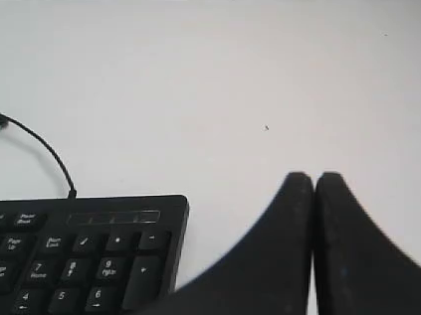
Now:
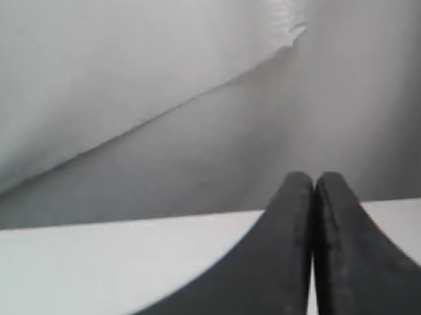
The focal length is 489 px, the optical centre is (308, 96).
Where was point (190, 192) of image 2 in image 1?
out of view
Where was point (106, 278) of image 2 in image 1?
[107, 49]
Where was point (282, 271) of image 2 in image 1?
on the gripper
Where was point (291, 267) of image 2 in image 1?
on the gripper
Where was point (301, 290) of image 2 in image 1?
on the gripper
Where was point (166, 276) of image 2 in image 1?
[168, 51]
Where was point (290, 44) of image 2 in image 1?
out of view
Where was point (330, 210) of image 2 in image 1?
on the gripper
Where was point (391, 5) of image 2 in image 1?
out of view
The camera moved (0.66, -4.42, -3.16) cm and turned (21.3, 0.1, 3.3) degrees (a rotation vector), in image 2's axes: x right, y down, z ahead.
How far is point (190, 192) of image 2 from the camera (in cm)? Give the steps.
In image 1: out of view, so can't triangulate
Depth ≈ 94.4 cm
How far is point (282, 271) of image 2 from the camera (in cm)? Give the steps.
In image 1: it moves with the camera, so can't triangulate
Depth ≈ 7.2 cm
